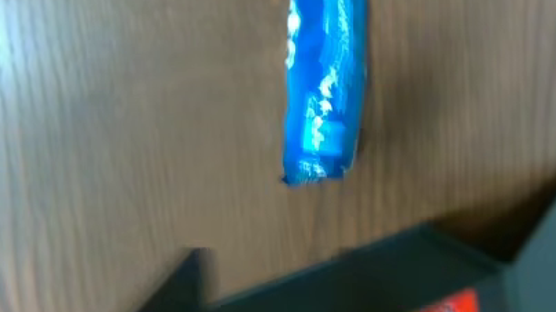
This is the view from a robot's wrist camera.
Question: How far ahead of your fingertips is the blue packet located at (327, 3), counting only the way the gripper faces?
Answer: about 18.5 cm

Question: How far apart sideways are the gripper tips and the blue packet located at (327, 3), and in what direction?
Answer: right 3.4 cm

